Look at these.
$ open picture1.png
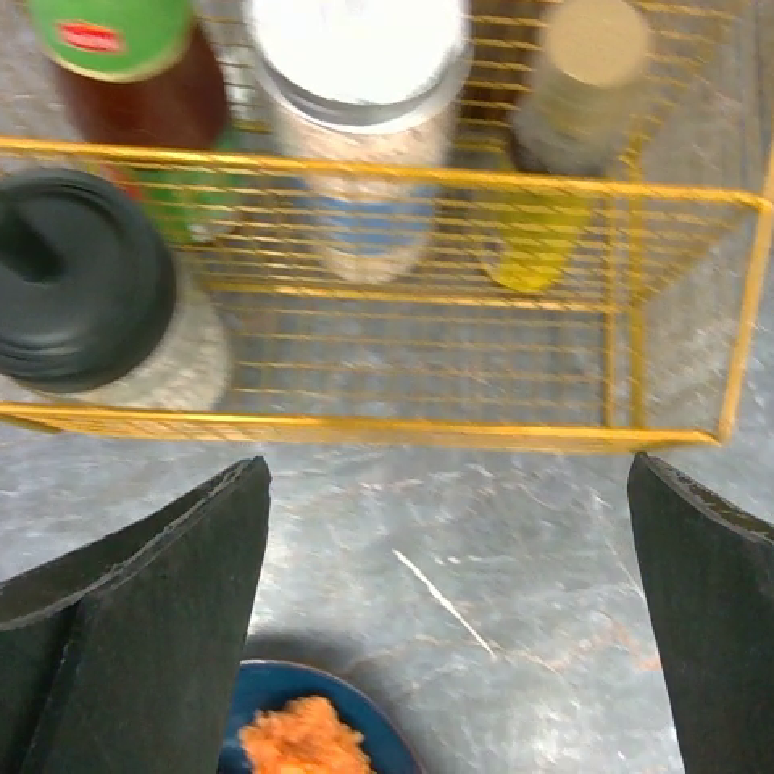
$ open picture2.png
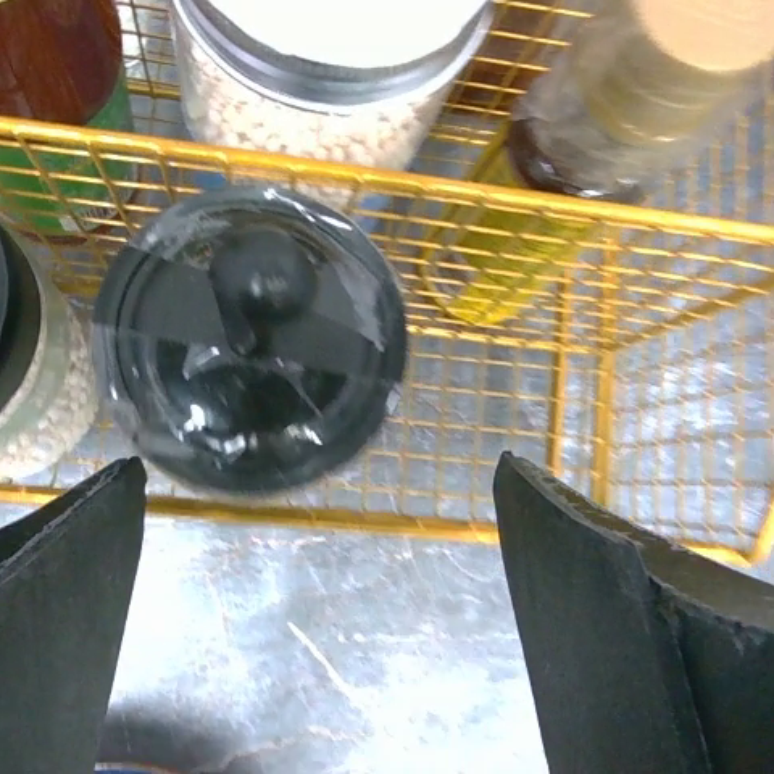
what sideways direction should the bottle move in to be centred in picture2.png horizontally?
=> right
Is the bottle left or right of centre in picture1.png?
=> left
